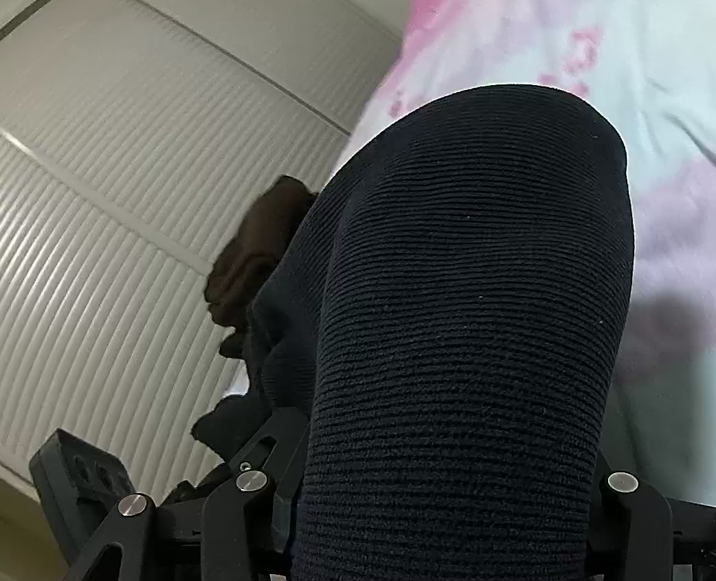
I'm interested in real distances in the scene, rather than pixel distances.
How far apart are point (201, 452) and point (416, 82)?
120.2 centimetres

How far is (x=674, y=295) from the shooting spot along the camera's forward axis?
0.544 ft

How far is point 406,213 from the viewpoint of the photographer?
0.09m

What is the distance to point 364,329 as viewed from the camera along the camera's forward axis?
0.08 metres

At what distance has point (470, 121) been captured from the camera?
0.10 metres

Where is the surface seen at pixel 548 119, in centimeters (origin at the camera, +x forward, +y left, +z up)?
(9.5, -4.8, 4.5)

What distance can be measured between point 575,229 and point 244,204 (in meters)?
1.55

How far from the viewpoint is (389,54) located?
2.15 m

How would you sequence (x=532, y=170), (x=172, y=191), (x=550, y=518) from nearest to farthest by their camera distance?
(x=550, y=518) < (x=532, y=170) < (x=172, y=191)

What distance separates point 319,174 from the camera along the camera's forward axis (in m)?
1.73

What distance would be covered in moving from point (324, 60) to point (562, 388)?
7.155ft

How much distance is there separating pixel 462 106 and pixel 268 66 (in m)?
1.95

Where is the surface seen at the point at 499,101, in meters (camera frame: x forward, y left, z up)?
(0.097, -0.035, 0.049)

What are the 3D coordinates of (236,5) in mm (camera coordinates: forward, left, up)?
(1716, 682, 1405)

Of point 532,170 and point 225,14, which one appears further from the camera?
point 225,14

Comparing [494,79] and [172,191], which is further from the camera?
[172,191]

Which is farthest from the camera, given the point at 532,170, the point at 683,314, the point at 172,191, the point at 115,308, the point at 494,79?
the point at 172,191

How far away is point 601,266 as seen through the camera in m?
0.08

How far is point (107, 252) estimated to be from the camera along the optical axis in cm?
122.6

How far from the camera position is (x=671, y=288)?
0.558 feet

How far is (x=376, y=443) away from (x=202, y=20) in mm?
2146

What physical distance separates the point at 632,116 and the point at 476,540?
0.29m

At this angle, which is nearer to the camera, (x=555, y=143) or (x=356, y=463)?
(x=356, y=463)
